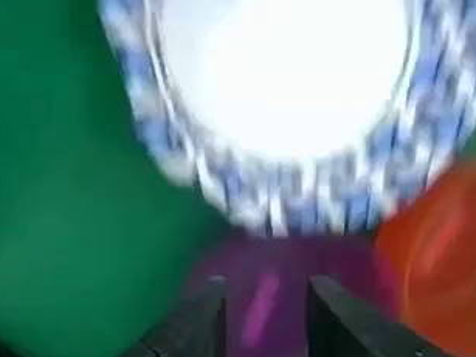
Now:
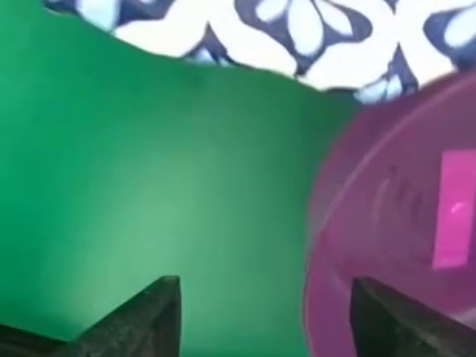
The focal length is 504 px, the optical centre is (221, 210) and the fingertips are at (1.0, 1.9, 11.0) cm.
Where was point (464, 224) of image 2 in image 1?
[262, 317]
